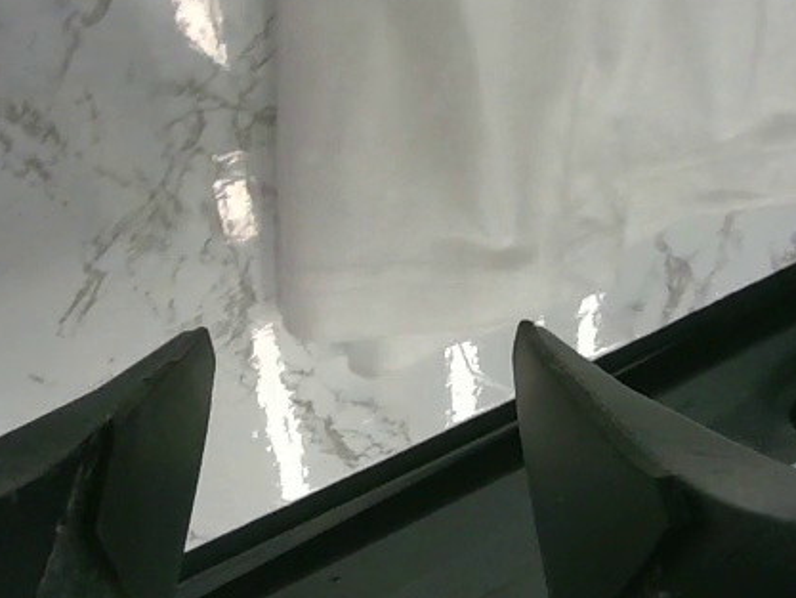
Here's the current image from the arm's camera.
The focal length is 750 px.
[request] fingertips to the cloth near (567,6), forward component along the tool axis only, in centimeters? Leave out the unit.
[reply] 9.9
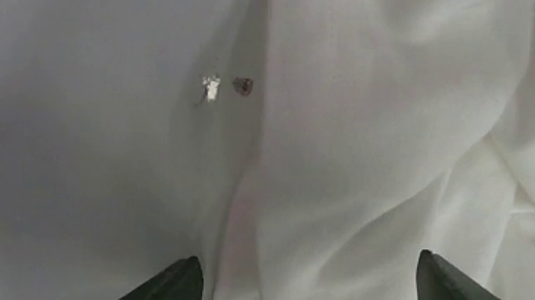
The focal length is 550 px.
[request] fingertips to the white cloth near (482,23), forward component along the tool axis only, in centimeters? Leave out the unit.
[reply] 5.8
